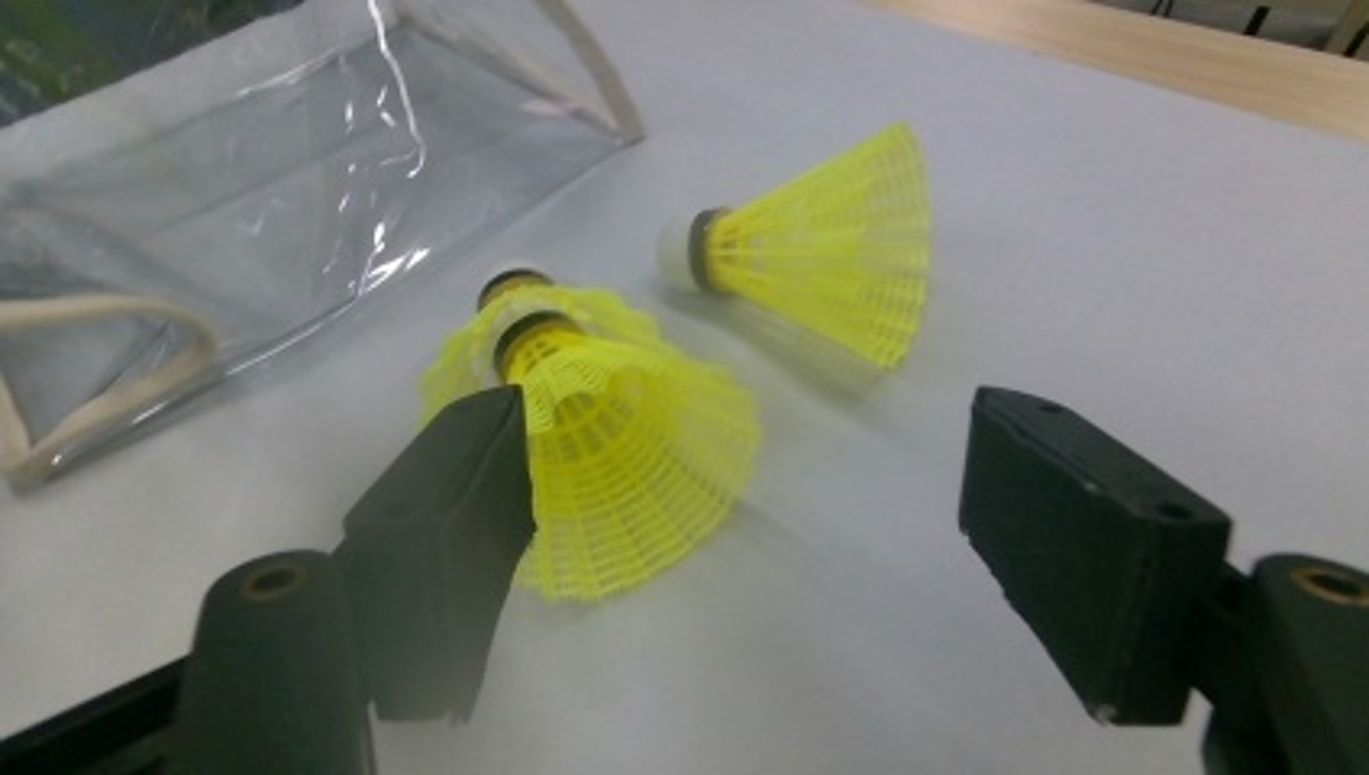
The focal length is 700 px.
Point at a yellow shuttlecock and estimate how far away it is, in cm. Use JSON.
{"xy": [818, 250], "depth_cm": 19.7}
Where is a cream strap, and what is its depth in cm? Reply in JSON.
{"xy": [111, 408], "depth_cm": 21.5}
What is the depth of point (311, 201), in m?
0.293
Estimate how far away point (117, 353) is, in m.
0.242
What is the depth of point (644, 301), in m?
0.235
